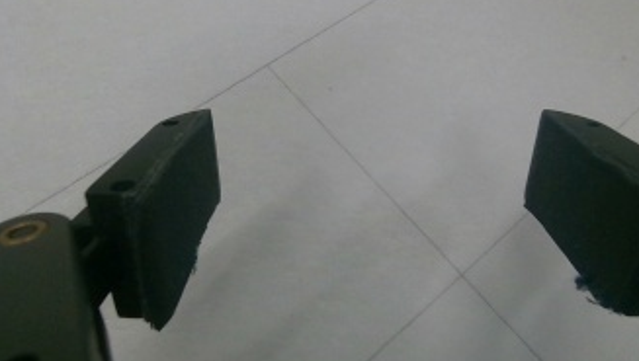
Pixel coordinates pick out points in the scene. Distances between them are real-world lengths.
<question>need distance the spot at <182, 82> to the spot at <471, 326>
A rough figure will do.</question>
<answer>0.12 m</answer>
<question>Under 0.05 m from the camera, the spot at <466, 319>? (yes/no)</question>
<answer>No</answer>
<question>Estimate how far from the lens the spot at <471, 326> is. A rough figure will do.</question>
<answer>0.11 m</answer>
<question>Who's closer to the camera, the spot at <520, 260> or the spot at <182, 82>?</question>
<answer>The spot at <520, 260></answer>
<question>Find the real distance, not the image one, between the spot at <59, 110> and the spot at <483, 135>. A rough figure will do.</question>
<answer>0.14 m</answer>
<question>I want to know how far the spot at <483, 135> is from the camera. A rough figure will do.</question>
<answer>0.13 m</answer>
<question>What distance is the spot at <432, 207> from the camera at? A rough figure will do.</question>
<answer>0.12 m</answer>
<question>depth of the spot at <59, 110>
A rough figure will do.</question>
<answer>0.14 m</answer>
